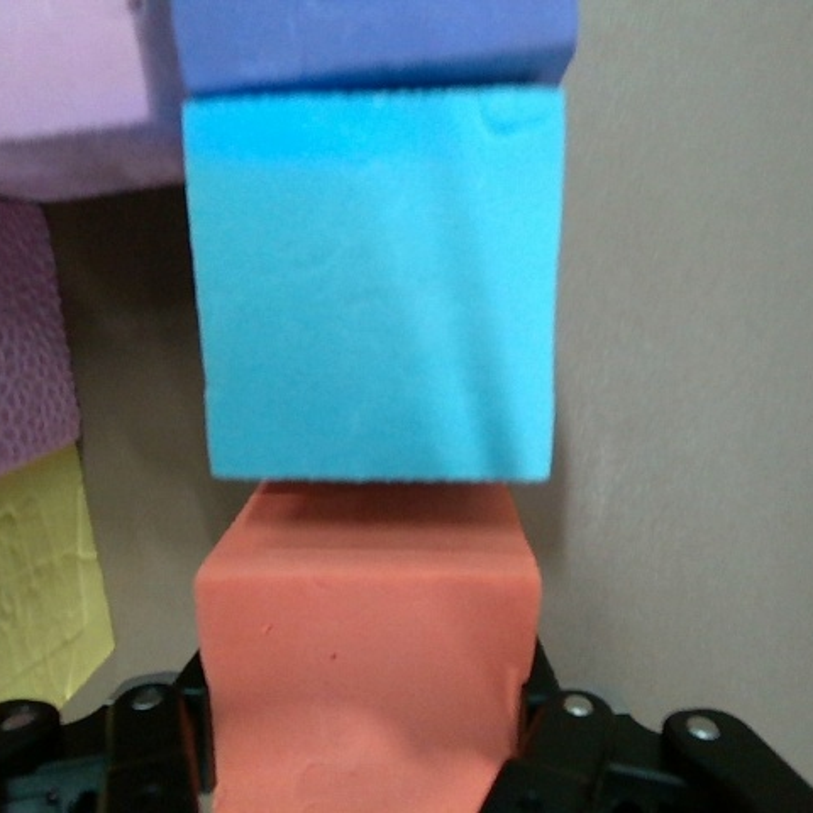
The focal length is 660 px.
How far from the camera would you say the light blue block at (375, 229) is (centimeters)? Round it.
About 10 cm.
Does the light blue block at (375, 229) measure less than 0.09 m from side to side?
Yes.
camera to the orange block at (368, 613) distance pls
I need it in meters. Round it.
About 0.11 m.
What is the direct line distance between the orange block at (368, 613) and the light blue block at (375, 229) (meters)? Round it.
About 0.06 m.
